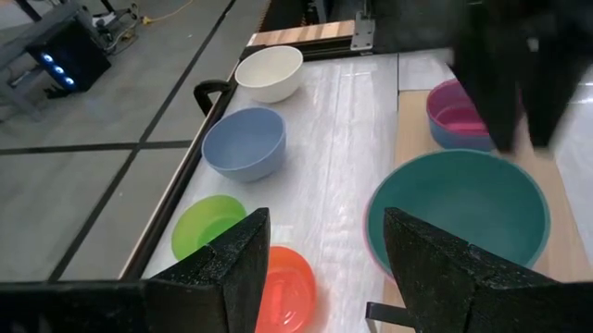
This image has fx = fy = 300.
the blue bowl at (244, 147) measured width	14.1cm.
nearer the camera, the blue bowl at (244, 147) or the orange bowl at (287, 308)	The orange bowl.
dist the teal bowl at (466, 191) to the white bowl at (269, 72)	51.9cm.
